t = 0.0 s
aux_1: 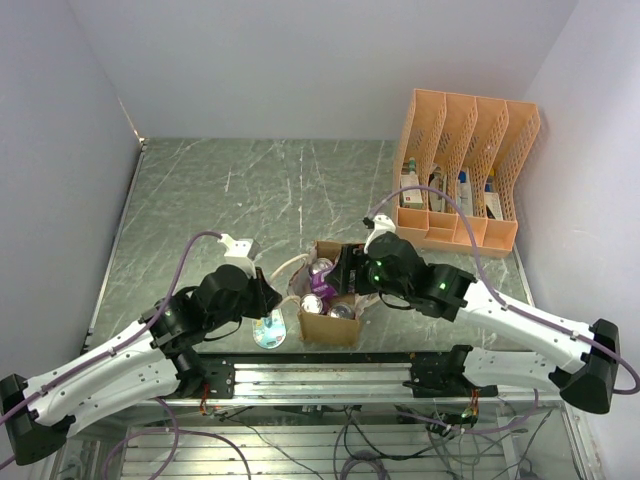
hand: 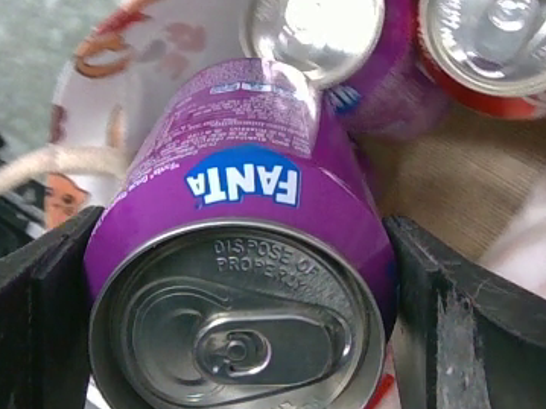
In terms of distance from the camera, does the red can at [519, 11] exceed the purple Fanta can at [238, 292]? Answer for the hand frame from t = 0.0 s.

yes

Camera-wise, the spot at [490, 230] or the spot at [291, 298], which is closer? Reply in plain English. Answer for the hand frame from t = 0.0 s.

The spot at [291, 298].

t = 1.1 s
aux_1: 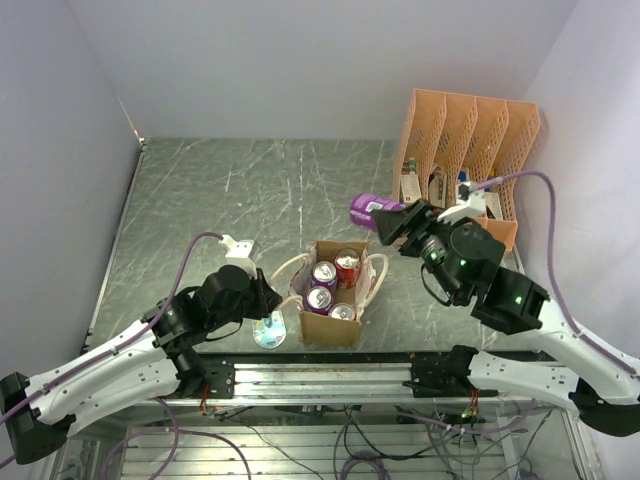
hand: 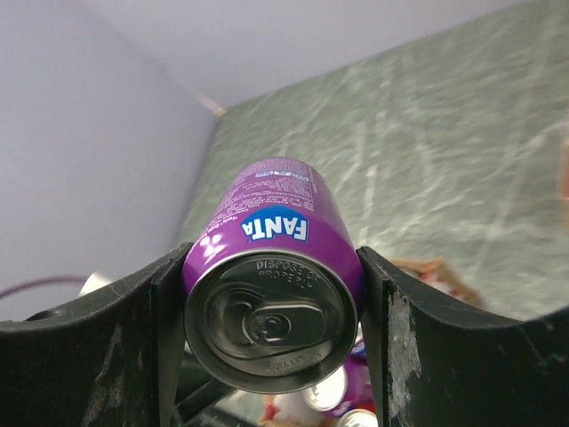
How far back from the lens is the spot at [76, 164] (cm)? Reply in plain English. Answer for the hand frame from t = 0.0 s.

Its depth is about 23.1 cm.

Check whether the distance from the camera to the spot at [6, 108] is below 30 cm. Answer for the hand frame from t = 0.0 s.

no

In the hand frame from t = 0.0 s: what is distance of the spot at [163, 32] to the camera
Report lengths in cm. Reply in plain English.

23.1 cm, roughly.

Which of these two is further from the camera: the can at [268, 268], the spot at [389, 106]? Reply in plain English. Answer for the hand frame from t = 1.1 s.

The spot at [389, 106] is the farther one.

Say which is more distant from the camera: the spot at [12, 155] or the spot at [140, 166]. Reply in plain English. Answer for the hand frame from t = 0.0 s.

The spot at [12, 155], it's more distant.

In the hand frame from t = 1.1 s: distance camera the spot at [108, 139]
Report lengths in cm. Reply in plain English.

Approximately 77.9 cm.

